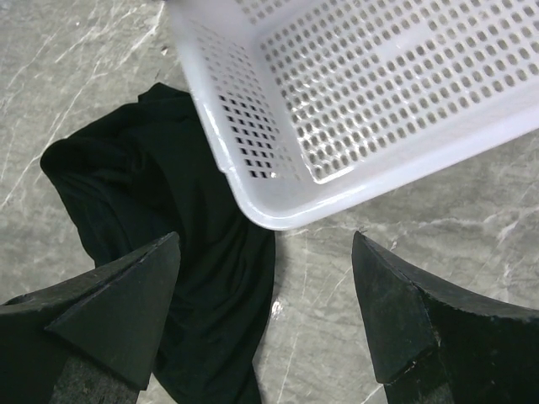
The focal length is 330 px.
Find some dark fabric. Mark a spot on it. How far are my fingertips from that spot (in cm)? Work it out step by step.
Where the fingertips would meet: at (264, 241), depth ≈ 14.9 cm
Dark fabric: at (136, 177), depth ≈ 31.2 cm
Ahead = object depth - fingertip depth = 31.2 - 14.9 = 16.3 cm
Right of the fingertips ≈ -12.7 cm
Down from the fingertips ≈ -4.0 cm
Total distance = √(ahead² + right² + down²) = √(16.3² + (-12.7)² + (-4.0)²) = 21.0 cm
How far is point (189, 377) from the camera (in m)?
0.337
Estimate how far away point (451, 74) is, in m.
0.311
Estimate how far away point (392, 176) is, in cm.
21.3
